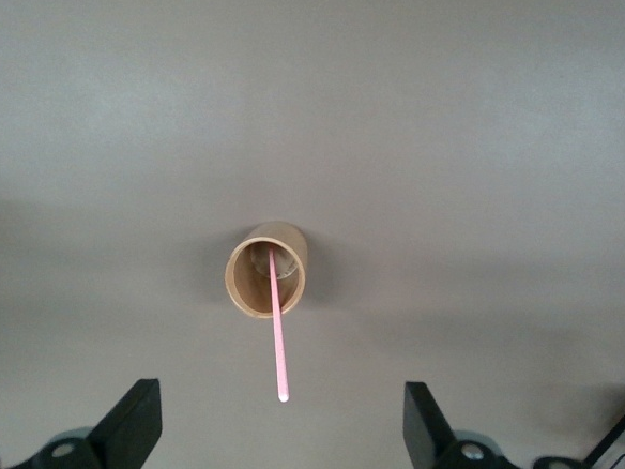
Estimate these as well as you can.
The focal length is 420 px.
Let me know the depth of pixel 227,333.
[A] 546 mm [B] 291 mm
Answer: A
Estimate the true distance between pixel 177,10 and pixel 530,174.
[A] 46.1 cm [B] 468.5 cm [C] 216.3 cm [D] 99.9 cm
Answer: A
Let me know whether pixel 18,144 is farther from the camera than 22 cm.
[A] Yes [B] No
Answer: A
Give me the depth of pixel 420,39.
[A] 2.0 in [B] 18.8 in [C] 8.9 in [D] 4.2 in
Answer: B
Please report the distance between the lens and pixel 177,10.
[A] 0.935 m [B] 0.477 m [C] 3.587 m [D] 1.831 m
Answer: B
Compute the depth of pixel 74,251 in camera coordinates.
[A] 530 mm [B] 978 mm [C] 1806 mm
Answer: A
